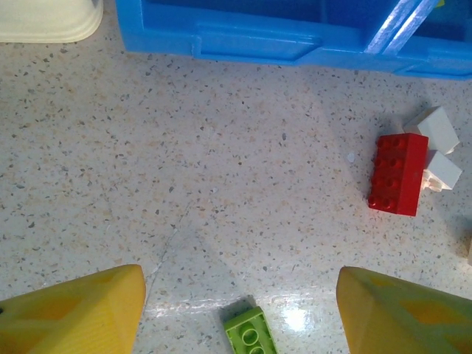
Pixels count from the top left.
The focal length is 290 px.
(1) If the image is cropped to the columns between its left edge and the red lego seen at <395, 181>'s center, is the green lego seen at <248, 332>'s center inside the crop? Return JSON.
Solution: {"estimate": "yes"}
(2) Suppose the photo fades out column by column, beginning on the right. Is the red lego seen at <395, 181> gone before the middle of the picture? Return JSON.
Solution: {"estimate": "yes"}
